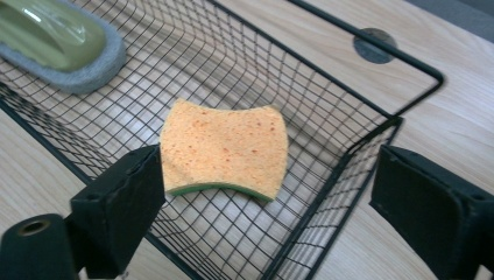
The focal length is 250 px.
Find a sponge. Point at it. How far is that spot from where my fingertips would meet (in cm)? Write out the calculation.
Where the fingertips would meet: at (266, 154), depth ≈ 11.2 cm
Sponge: at (224, 146), depth ≈ 19.6 cm
Ahead = object depth − fingertip depth = 19.6 − 11.2 = 8.4 cm
Right of the fingertips ≈ -2.6 cm
Down from the fingertips ≈ -0.1 cm
Distance = √(ahead² + right² + down²) = √(8.4² + (-2.6)² + (-0.1)²) = 8.8 cm
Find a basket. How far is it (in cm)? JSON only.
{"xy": [204, 58], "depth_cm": 25.9}
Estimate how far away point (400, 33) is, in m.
0.284
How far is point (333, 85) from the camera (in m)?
0.255
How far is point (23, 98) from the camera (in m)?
0.228
